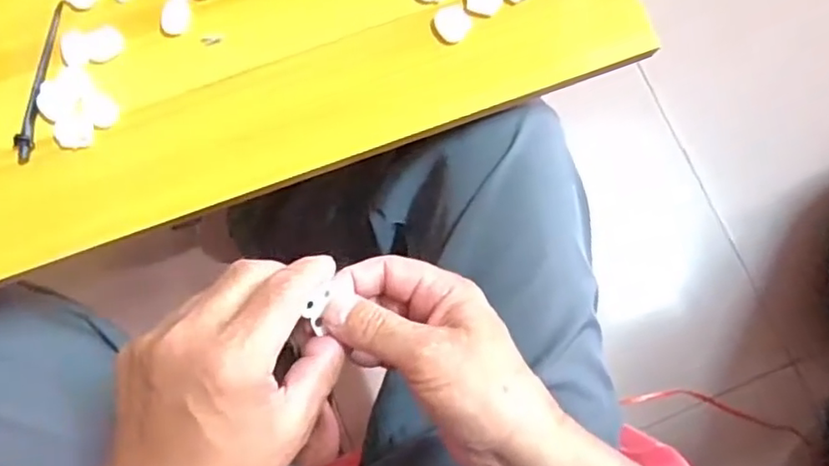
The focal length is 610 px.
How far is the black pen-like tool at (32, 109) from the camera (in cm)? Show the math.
Edges: (57, 3), (21, 164)
Physical size across the line of sight ≈ 10.3 cm
Size in pixels = √((57 − 21)² + (164 − 3)²) = 165 px
Depth = focal length × physical size / size in pixels = 610 × 10.3 / 165 = 38.1 cm
